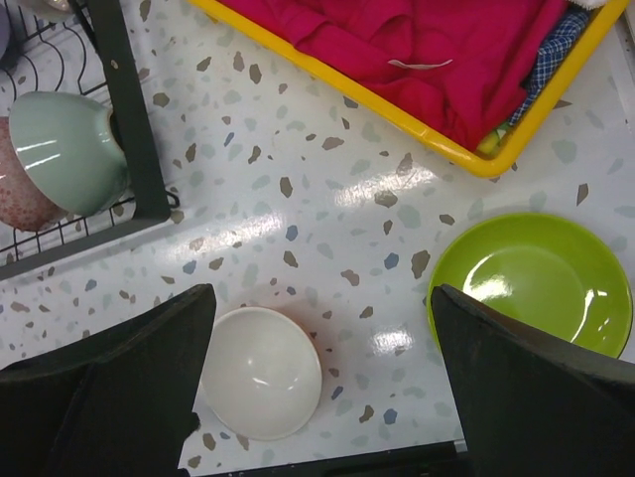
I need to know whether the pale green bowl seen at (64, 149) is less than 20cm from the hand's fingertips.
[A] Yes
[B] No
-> [B]
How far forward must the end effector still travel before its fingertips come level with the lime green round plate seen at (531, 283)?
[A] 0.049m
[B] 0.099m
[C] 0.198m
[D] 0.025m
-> [B]
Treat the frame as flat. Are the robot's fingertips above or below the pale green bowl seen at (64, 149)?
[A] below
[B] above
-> [A]
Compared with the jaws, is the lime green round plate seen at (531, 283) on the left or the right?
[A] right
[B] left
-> [A]
